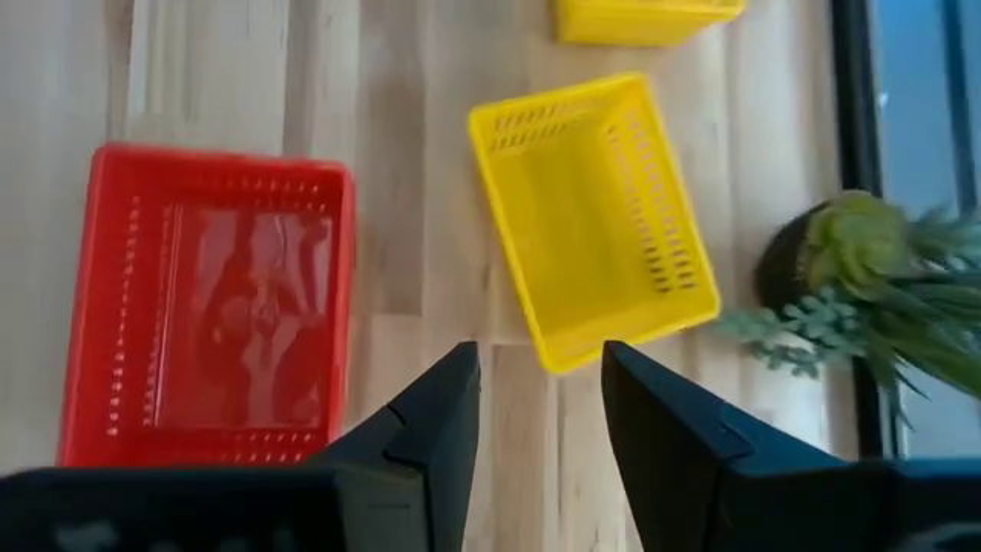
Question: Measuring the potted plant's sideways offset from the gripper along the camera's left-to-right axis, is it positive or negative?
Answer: positive

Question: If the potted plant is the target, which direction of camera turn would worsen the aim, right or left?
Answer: left

